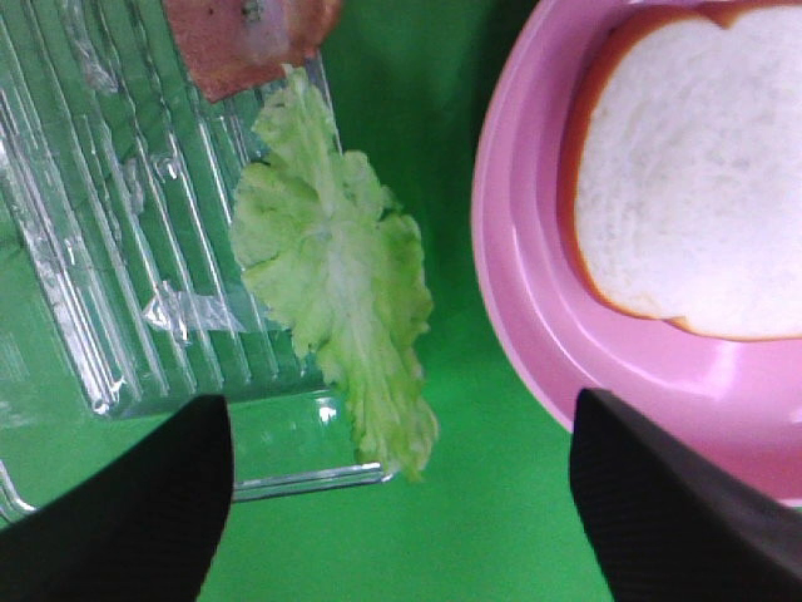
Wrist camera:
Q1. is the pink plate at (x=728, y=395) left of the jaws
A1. no

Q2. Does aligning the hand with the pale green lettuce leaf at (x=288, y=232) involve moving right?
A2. no

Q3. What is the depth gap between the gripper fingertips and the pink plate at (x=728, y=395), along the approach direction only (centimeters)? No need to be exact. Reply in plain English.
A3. The axial distance from the jaws to the pink plate at (x=728, y=395) is 9 centimeters.

